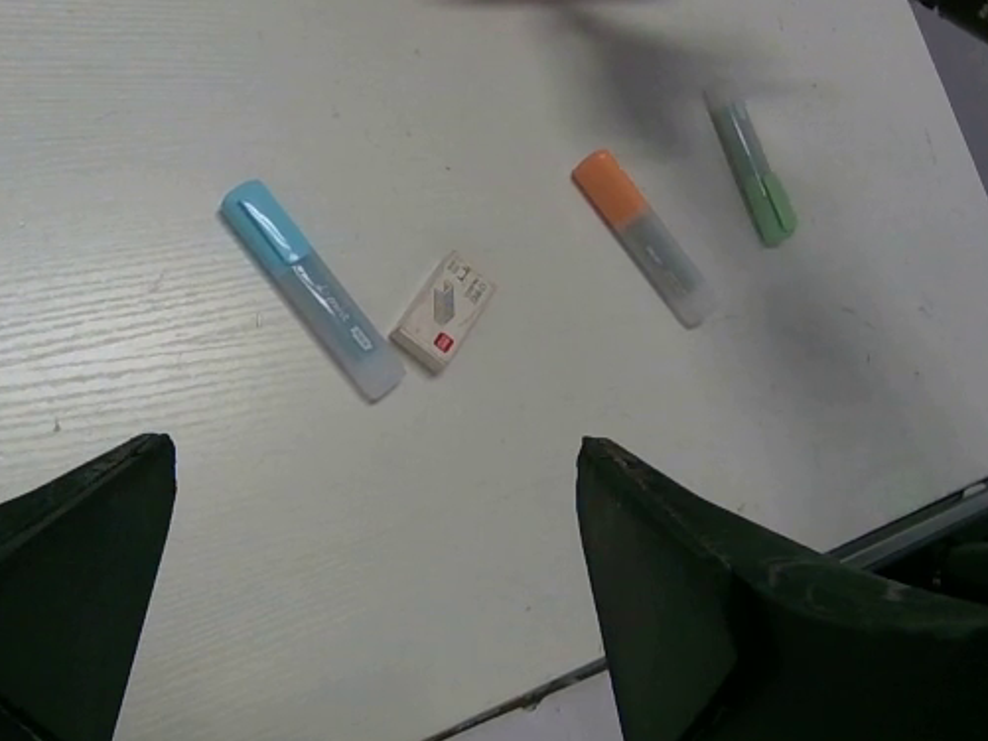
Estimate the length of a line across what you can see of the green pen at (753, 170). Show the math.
Physical size ≈ 10.4 cm
Opposite edges: (723, 100), (783, 241)
Size in the image = √((783 − 723)² + (241 − 100)²) = 153 px
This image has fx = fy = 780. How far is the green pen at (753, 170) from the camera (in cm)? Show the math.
Depth = focal length × physical size / size in the image = 780 × 10.4 / 153 = 53.0 cm
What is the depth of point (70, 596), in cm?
10.4
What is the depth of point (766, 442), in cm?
47.2
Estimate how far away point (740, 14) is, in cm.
56.5
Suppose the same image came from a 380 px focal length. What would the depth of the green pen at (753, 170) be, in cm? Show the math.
Depth = focal length × physical size / size in the image = 380 × 10.4 / 153 = 25.8 cm
